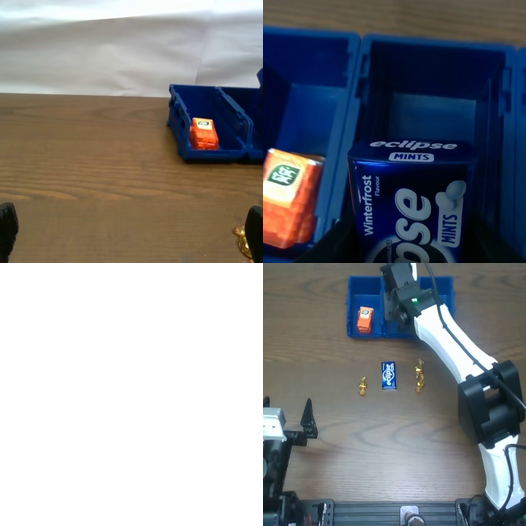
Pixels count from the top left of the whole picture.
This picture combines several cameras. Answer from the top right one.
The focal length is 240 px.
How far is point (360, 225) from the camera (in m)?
0.07
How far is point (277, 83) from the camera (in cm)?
20.9
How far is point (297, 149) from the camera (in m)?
0.22
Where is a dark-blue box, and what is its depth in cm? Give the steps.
Position in the image: (411, 197)
Endpoints: (353, 201), (467, 201)
Size in pixels = 467 - 353 = 114 px
Physical size: about 3.4 cm
Distance from the camera = focal length * physical size / size in pixels = 240 * 3.4 / 114 = 7.2 cm
